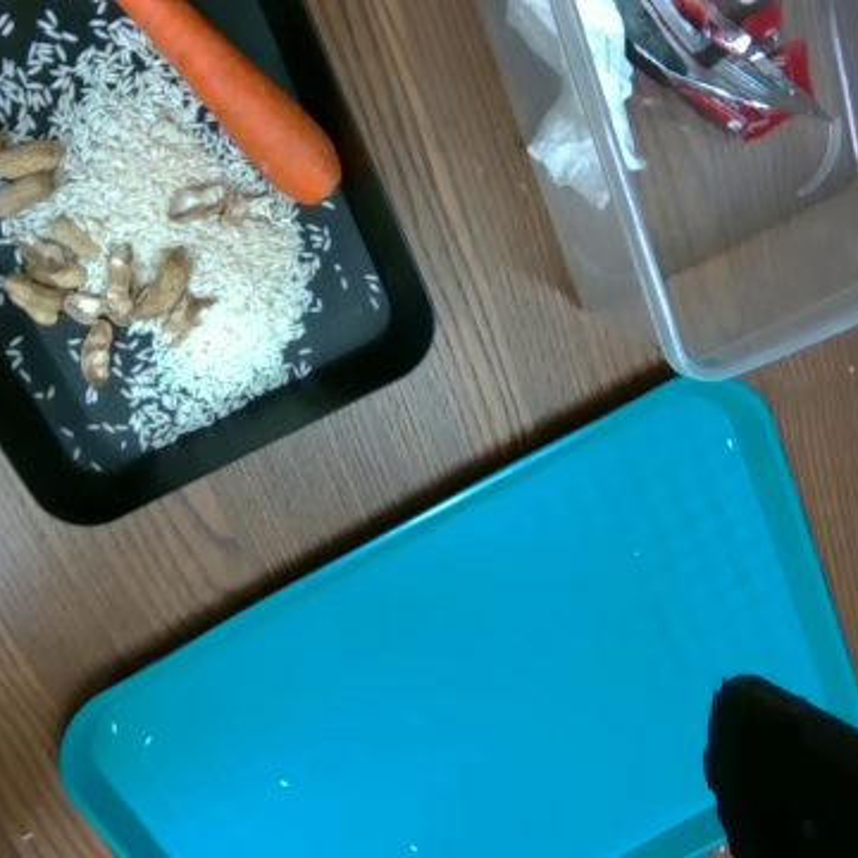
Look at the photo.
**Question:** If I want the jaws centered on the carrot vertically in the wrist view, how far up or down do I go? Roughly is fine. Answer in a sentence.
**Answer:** On the wrist cam picture, the carrot is away from where the fingers aim, vertically, by 43 millimeters up.

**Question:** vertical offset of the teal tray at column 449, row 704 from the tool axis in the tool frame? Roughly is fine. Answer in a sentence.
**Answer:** For the arm to point straight at the teal tray at column 449, row 704, its up/down shift in the gripper's own frame is 254 millimeters down.

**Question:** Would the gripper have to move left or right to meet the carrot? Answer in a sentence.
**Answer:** In this image, the carrot sits on the gripper's left.

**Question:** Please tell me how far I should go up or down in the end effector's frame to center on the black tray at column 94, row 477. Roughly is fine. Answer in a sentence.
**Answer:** The up/down offset of the black tray at column 94, row 477 from the tool axis, in the tool frame, is 105 millimeters down.

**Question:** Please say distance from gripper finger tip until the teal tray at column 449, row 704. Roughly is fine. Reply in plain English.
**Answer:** Straight-line range from the fingertips to the teal tray at column 449, row 704: 361 millimeters.

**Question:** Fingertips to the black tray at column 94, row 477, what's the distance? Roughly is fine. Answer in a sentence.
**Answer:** Measured from the fingertips, the black tray at column 94, row 477 is 288 millimeters away.

